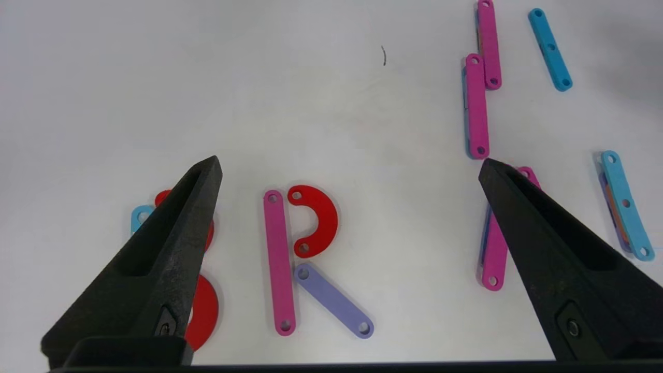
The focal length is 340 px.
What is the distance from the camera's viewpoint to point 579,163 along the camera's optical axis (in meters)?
0.37

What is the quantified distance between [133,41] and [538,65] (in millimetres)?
474

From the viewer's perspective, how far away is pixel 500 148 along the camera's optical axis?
0.37 metres

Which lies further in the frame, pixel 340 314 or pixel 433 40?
pixel 433 40

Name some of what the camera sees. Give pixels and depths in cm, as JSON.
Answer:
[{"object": "purple strip", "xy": [331, 300], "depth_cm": 29.6}, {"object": "pink strip", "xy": [278, 262], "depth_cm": 30.1}]

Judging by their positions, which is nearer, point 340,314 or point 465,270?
point 340,314

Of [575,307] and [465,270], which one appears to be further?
[465,270]

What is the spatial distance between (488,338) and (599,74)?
355 mm

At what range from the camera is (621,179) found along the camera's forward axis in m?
0.36

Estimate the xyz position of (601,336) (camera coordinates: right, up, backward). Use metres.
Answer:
(0.057, -0.032, -0.069)

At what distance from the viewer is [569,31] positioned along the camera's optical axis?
430 mm

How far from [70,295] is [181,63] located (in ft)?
0.81

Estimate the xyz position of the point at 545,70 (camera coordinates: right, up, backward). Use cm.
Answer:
(26.7, 13.9, -40.6)

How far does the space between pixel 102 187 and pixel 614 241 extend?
517 millimetres

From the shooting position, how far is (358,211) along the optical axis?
0.33m

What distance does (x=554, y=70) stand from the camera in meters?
0.40

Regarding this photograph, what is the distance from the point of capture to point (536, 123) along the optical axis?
0.38 metres

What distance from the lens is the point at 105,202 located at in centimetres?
30.8
